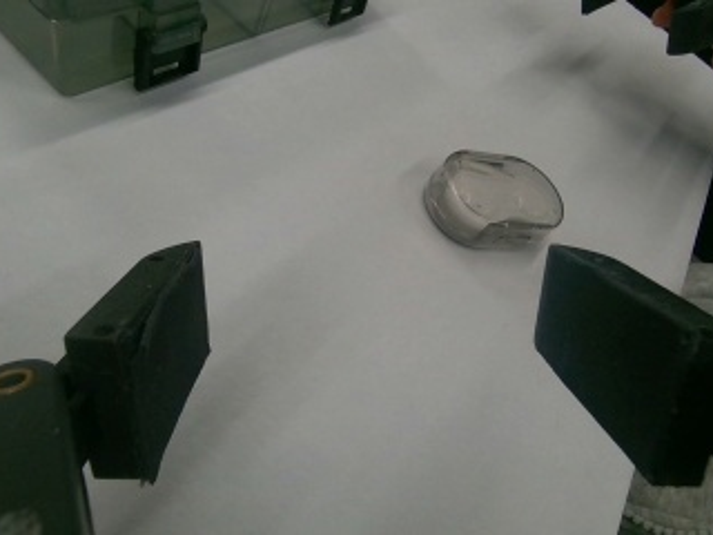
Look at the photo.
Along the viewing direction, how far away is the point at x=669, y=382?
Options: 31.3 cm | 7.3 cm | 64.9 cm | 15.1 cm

7.3 cm

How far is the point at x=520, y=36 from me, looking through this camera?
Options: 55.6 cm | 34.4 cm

34.4 cm

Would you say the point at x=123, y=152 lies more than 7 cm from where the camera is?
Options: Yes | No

Yes

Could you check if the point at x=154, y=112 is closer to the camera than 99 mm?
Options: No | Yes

No

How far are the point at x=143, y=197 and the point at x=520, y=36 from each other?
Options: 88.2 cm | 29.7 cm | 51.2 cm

29.7 cm

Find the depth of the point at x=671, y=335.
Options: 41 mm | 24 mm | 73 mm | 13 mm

73 mm

